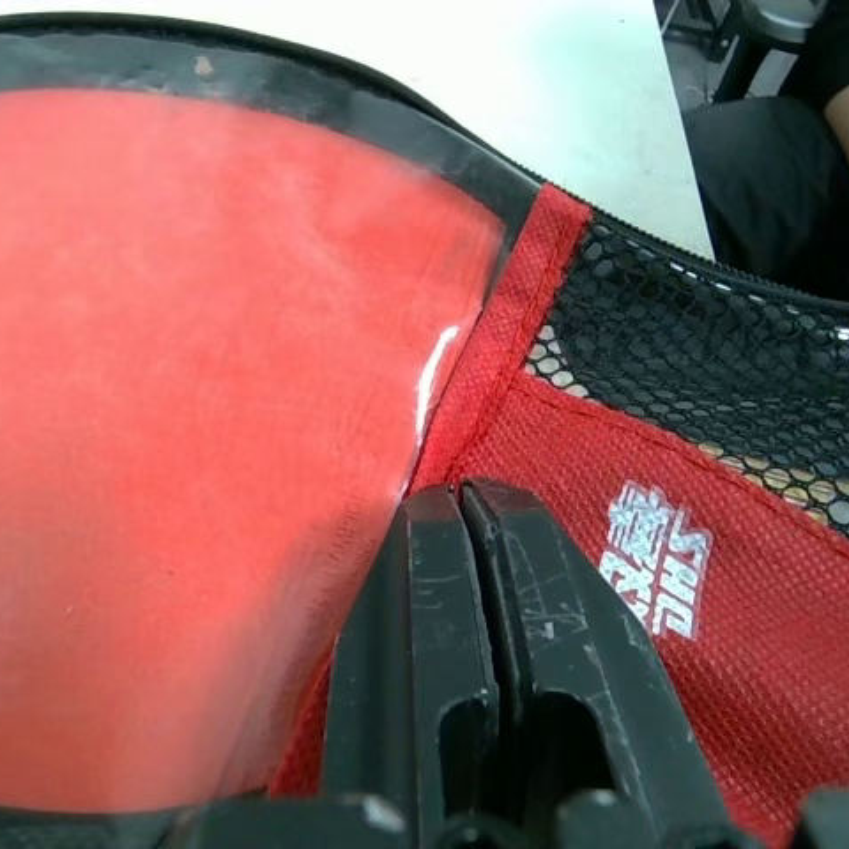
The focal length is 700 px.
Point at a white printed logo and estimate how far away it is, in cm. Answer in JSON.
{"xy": [653, 561], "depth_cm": 10.4}
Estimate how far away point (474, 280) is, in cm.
12.9
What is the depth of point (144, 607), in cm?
9.4
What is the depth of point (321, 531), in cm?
10.3
